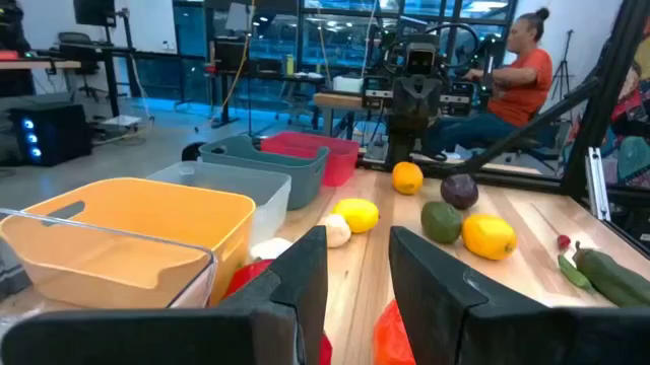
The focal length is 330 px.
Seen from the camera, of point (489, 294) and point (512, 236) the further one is point (512, 236).
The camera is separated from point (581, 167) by 672 mm.
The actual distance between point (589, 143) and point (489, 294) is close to 781 mm.
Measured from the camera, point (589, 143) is 656 mm away.
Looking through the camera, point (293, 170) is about 498 mm away.
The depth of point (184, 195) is 394 mm.
